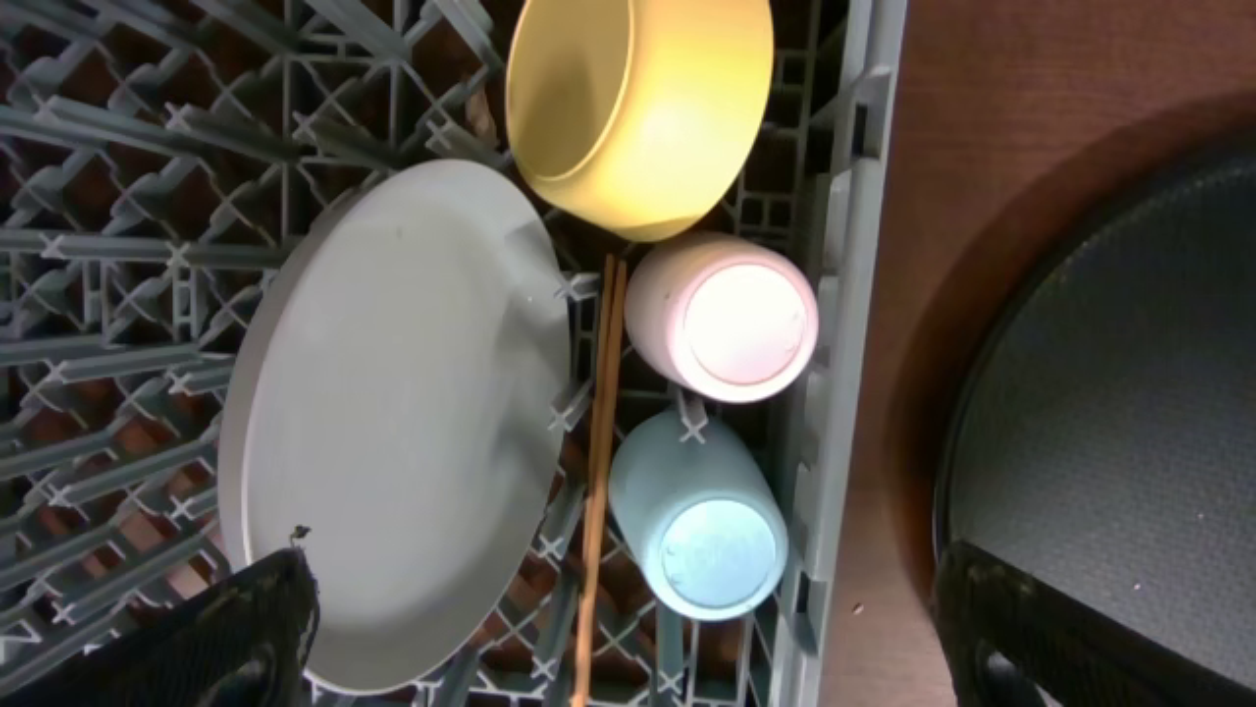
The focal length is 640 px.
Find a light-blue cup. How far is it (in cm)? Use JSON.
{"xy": [697, 521], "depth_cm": 23.9}
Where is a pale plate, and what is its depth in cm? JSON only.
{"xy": [395, 413], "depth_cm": 23.3}
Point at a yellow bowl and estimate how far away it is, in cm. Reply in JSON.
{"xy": [638, 99], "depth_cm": 20.6}
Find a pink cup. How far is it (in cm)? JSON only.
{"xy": [727, 325], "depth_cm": 23.0}
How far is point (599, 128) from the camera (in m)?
0.213
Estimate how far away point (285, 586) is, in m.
0.088
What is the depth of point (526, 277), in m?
0.293
